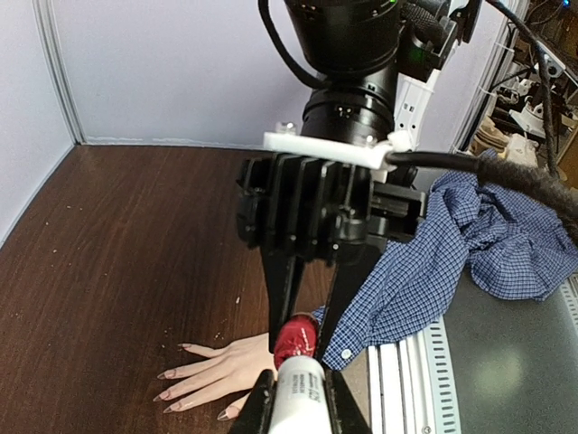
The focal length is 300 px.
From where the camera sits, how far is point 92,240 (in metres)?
0.457

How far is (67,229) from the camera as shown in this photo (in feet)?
1.527

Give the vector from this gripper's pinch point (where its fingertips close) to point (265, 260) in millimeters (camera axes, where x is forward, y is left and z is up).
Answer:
(65, 18, 35)

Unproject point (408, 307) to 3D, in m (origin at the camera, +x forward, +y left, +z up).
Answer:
(0.418, -0.164, -0.120)

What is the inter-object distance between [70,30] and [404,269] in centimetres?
86.1

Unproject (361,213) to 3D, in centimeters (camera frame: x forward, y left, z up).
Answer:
(7.8, -1.7, 0.3)

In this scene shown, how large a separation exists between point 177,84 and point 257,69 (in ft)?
0.617

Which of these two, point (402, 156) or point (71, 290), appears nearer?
point (402, 156)

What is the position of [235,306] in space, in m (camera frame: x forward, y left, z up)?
(0.415, 0.088, -0.113)

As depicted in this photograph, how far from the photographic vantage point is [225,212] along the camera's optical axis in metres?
0.529

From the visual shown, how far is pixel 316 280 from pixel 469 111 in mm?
540

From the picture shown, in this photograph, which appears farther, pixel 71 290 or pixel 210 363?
pixel 71 290

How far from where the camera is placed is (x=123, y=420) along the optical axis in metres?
0.283

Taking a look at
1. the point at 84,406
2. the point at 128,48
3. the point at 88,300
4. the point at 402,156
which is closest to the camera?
the point at 402,156

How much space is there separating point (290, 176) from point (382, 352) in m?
0.379

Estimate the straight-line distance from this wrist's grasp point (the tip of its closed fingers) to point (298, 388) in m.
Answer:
0.018

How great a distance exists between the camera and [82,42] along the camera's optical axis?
0.499m

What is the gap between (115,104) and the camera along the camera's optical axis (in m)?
0.625

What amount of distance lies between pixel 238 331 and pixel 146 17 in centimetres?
62.5

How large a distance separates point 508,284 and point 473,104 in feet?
1.372

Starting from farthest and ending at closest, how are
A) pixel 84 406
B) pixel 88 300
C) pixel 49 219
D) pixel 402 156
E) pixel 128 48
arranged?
1. pixel 128 48
2. pixel 49 219
3. pixel 88 300
4. pixel 84 406
5. pixel 402 156

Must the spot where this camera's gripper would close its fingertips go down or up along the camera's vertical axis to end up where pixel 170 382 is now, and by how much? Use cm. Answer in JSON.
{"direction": "down", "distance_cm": 14.5}

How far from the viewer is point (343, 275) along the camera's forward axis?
0.488 feet

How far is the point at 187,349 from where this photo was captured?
0.347 meters

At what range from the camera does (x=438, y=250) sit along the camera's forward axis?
45.1 cm

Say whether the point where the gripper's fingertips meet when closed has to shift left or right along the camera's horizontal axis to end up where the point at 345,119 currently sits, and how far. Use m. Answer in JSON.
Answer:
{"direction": "right", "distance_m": 0.026}
